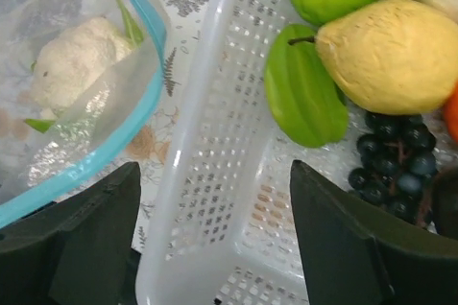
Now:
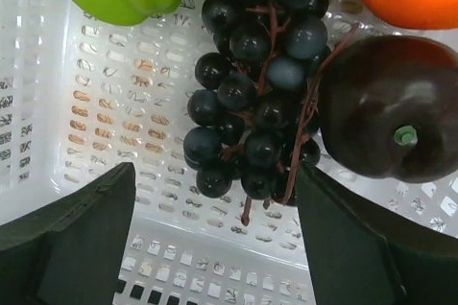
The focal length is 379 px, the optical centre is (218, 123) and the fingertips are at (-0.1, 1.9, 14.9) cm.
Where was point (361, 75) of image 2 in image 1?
out of view
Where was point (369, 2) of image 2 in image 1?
out of view
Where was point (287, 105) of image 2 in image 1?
[409, 204]
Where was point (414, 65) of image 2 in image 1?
out of view
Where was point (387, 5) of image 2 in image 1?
out of view
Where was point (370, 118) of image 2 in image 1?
out of view
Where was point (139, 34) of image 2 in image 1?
[309, 153]
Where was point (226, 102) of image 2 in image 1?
[370, 198]
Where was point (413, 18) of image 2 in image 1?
out of view
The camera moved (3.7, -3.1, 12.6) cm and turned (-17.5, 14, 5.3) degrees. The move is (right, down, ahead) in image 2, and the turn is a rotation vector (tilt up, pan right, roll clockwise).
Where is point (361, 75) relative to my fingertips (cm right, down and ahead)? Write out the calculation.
In image 1: out of view, so can't triangulate
Depth by eye ~ 13.6 cm
Right of the camera = (x - centre x) * depth / focal length = (361 - 218) * 13.6 / 379 = 5.1 cm
Down from the camera = (y - centre y) * depth / focal length = (75 - 123) * 13.6 / 379 = -1.7 cm
Offset = (right, down, depth) - fingertips = (5.1, -1.7, 13.6) - (-0.1, 1.9, 14.9) = (5.2, -3.6, -1.3) cm
Between the fingers? no
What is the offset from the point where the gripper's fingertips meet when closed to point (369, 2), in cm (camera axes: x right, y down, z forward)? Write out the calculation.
In image 1: out of view, so can't triangulate
Depth by eye ~ 13.7 cm
Right of the camera = (x - centre x) * depth / focal length = (369 - 218) * 13.7 / 379 = 5.5 cm
Down from the camera = (y - centre y) * depth / focal length = (2 - 123) * 13.7 / 379 = -4.4 cm
Offset = (right, down, depth) - fingertips = (5.5, -4.4, 13.7) - (-0.1, 1.9, 14.9) = (5.6, -6.3, -1.2) cm
Between the fingers? no
